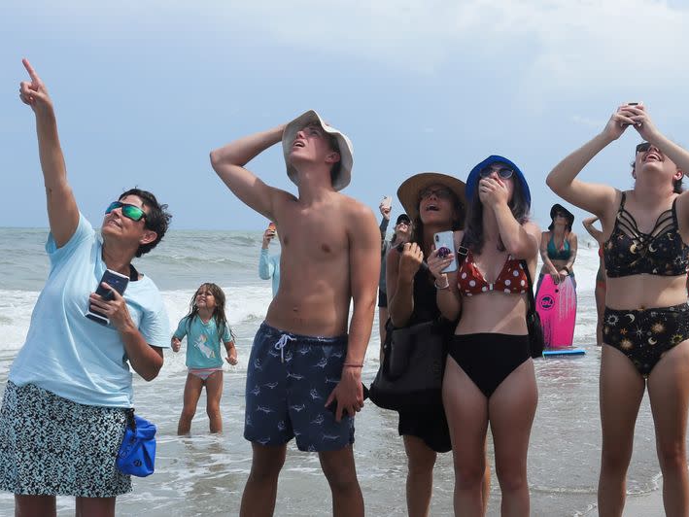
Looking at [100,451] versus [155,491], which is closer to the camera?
[100,451]

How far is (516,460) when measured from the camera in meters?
3.58

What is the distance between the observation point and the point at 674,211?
386cm

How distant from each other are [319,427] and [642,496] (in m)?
2.42

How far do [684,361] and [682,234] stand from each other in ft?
1.96

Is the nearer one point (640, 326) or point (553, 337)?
point (640, 326)

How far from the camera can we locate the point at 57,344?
3.28 meters

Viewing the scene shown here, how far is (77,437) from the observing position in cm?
324

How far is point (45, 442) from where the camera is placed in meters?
3.23

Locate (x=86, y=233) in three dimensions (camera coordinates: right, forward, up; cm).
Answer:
(-110, 345, 11)

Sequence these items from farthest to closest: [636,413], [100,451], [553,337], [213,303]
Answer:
[553,337] → [213,303] → [636,413] → [100,451]

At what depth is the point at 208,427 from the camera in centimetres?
736

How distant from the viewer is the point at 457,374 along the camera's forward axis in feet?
12.0

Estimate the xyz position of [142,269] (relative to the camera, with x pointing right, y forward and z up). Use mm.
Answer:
(-6234, 24951, -344)

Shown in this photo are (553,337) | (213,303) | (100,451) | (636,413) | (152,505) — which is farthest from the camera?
(553,337)

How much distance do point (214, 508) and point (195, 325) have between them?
2426 millimetres

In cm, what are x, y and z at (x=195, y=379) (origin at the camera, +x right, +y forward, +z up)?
(-131, 714, -107)

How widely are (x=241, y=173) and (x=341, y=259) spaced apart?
69cm

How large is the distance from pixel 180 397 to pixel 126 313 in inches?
224

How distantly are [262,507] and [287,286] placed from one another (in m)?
1.02

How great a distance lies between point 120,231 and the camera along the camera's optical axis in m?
3.50

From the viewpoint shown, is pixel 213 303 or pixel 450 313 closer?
pixel 450 313

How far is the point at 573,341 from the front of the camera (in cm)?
1284
